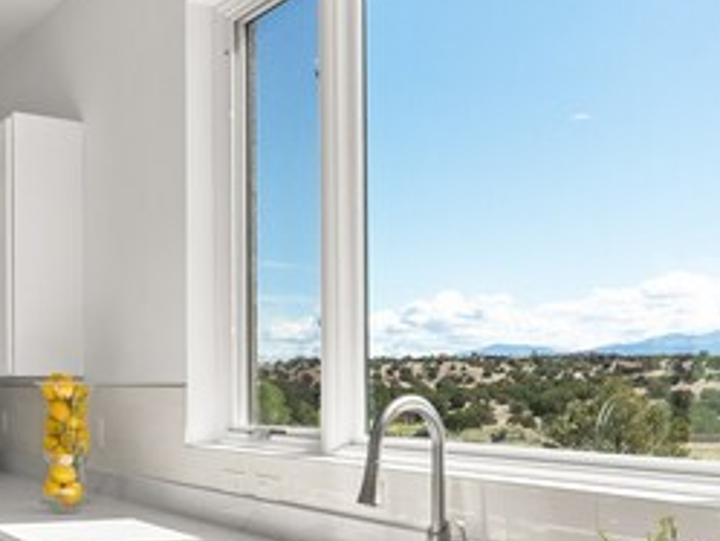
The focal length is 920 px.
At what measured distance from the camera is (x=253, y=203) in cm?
300

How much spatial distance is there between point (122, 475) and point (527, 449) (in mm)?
1681

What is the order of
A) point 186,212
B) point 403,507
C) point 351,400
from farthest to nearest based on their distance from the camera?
point 186,212 > point 351,400 > point 403,507

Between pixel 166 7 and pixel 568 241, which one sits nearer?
pixel 568 241

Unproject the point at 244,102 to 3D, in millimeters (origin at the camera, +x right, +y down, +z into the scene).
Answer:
(-388, -538, 3050)

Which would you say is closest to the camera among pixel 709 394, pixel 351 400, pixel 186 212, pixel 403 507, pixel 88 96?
pixel 709 394

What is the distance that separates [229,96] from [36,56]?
4.83ft

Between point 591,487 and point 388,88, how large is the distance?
121cm

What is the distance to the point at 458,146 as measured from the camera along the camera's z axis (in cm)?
234

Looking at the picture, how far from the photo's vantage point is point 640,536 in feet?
5.42

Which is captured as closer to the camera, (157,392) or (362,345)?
(362,345)

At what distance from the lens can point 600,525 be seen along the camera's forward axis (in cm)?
171

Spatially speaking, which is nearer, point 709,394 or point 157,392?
point 709,394

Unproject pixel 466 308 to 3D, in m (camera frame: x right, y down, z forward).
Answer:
(0.24, 0.10, 2.28)

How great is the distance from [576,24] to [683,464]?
0.92 meters

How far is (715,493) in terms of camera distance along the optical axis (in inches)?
66.2

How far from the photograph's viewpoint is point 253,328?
297 cm

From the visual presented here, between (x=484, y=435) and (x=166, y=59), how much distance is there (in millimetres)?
1704

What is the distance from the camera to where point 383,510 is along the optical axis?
216 centimetres

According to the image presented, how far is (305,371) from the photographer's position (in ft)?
8.91

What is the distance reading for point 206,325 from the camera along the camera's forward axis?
2947mm

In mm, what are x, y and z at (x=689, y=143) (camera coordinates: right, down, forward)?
(582, -222, 1873)

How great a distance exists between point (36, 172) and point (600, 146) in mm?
2232
